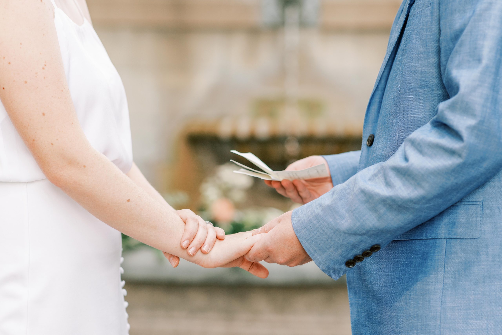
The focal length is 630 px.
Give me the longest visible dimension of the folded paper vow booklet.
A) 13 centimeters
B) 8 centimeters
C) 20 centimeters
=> C) 20 centimeters
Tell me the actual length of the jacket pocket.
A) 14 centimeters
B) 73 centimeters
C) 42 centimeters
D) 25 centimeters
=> A) 14 centimeters
